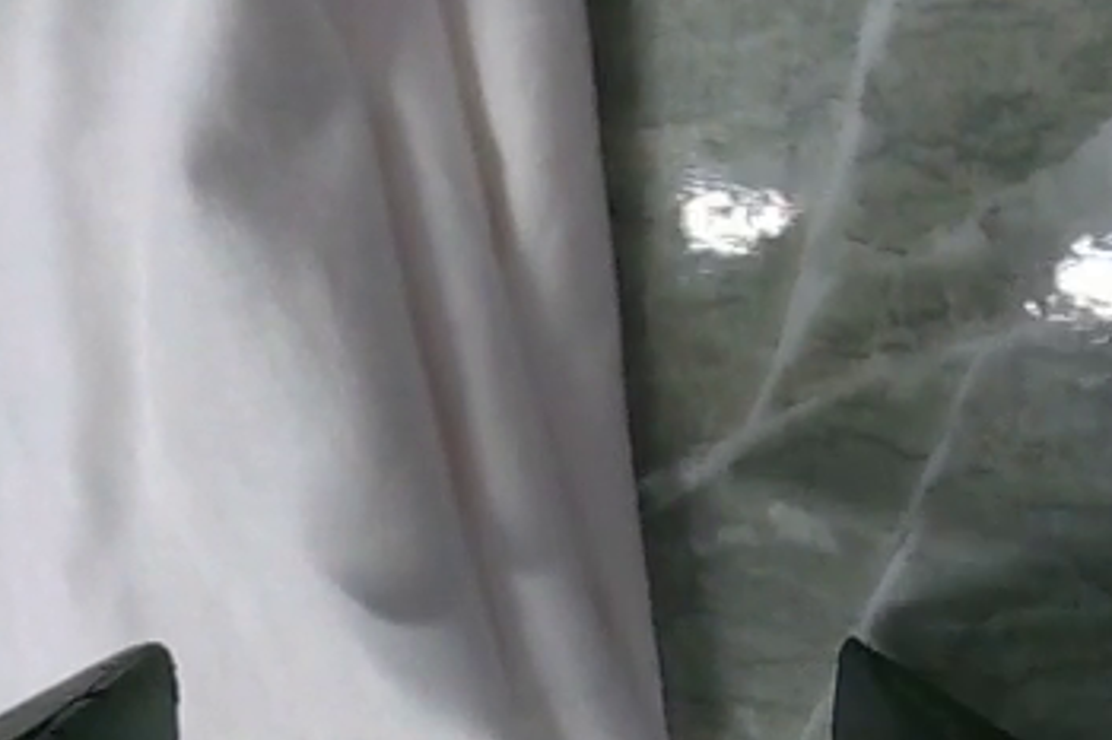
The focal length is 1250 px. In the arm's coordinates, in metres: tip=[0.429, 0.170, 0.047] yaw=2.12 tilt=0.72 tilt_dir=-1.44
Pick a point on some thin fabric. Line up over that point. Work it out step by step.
Thin fabric: at (112, 125)
Where the gripper would land: (542, 638)
Offset right in the picture ~ -0.054 m
Offset up in the picture ~ 0.056 m
Picture right, in the arm's axes = (cos(yaw), sin(yaw)) = (cos(2.12), sin(2.12)) = (-0.522, 0.853)
Picture up, in the arm's axes = (-sin(yaw), cos(yaw)) = (-0.853, -0.522)
Move = offset right * picture right + offset up * picture up = -0.054 * (-0.522, 0.853) + 0.056 * (-0.853, -0.522) = (-0.020, -0.075) m
Goal = tip + move = (0.429, 0.170) + (-0.020, -0.075) = (0.409, 0.095) m
Length of the move = sqrt((-0.020)**2 + (-0.075)**2) = 0.078 m
Lined up before moving (within 0.02 m)? 0.078 >= 0.02, so no
